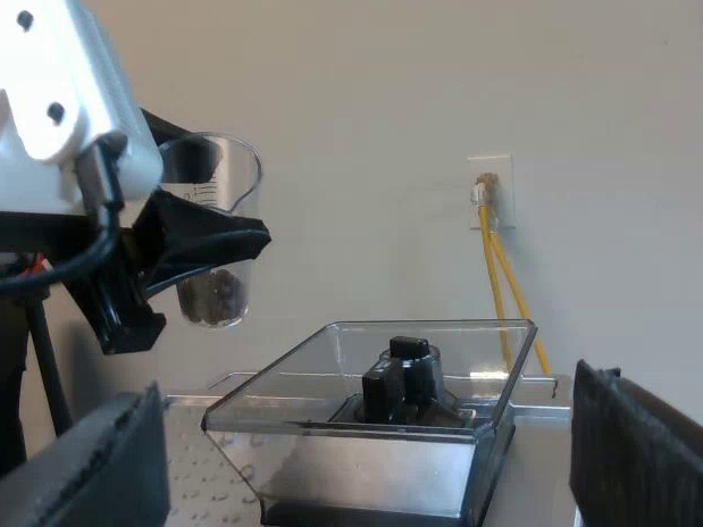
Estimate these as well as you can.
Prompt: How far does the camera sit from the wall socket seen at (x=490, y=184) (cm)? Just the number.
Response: 111.9

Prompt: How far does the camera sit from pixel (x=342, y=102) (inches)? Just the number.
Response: 46.3

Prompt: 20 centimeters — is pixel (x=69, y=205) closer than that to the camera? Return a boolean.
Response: false

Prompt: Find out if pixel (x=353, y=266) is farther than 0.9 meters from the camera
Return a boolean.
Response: true

